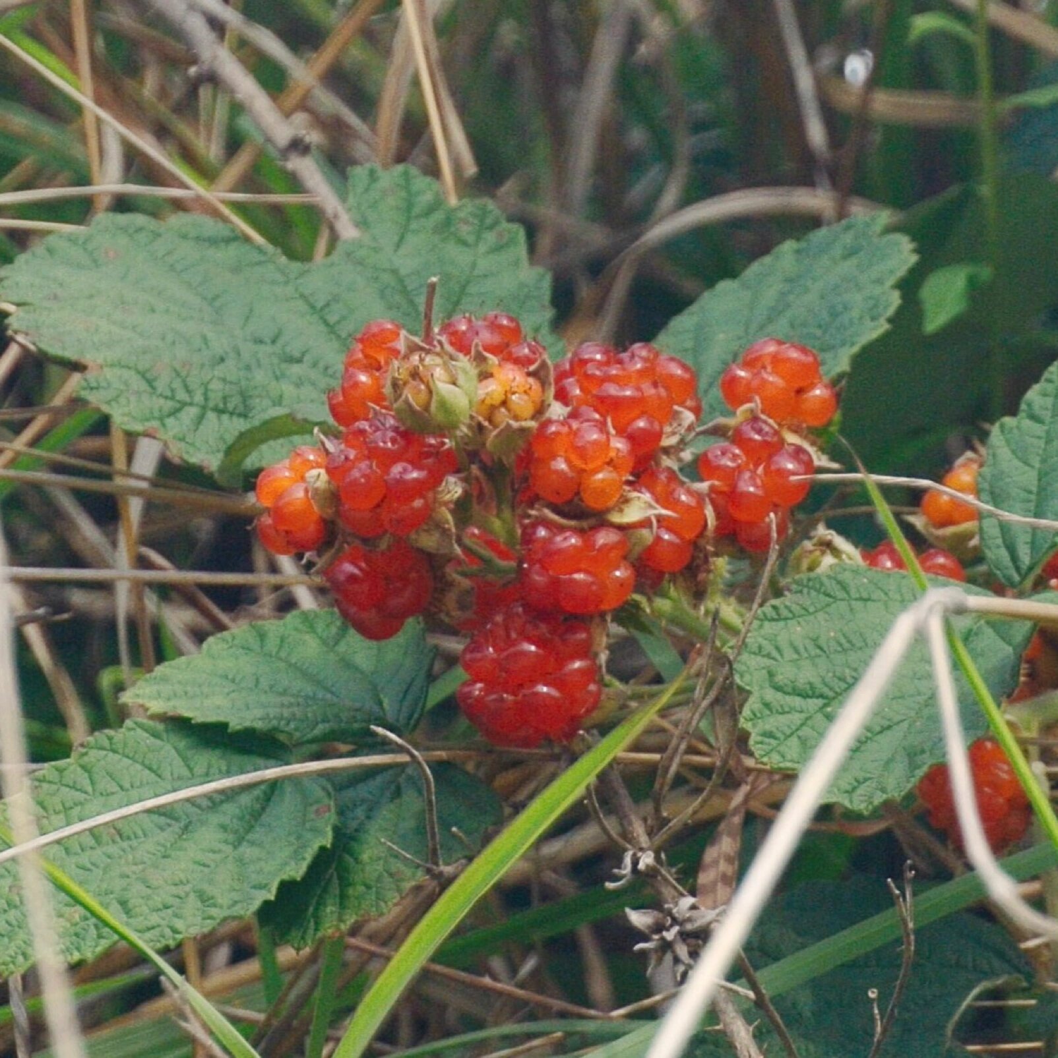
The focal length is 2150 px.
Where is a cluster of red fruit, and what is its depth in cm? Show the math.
Pixel: (532, 494)
Edges: (261, 541), (828, 418)
Size in pixels = sqrt((828 - 261)**2 + (541 - 418)**2) = 580 px
Actual size ~ 5.0 cm
Depth = focal length * actual size / size in pixels = 2150 * 5.0 / 580 = 18.5 cm
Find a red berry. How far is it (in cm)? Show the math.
Pixel: (628, 390)
Edges: (555, 365), (697, 415)
Size in pixels = sqrt((697 - 555)**2 + (415 - 365)**2) = 151 px
Actual size ~ 1.3 cm
Depth = focal length * actual size / size in pixels = 2150 * 1.3 / 151 = 18.5 cm
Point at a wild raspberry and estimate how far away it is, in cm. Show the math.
Pixel: (529, 677)
Edges: (473, 723), (588, 628)
Size in pixels = sqrt((588 - 473)**2 + (723 - 628)**2) = 149 px
Actual size ~ 1.3 cm
Depth = focal length * actual size / size in pixels = 2150 * 1.3 / 149 = 18.8 cm
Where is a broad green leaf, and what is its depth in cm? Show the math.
Pixel: (295, 679)
Edges: (122, 696), (429, 675)
Size in pixels = sqrt((429 - 122)**2 + (696 - 675)**2) = 308 px
Actual size ~ 3.0 cm
Depth = focal length * actual size / size in pixels = 2150 * 3.0 / 308 = 20.9 cm
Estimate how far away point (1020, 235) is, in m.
0.268
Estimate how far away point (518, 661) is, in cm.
18.3
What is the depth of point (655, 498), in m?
0.186
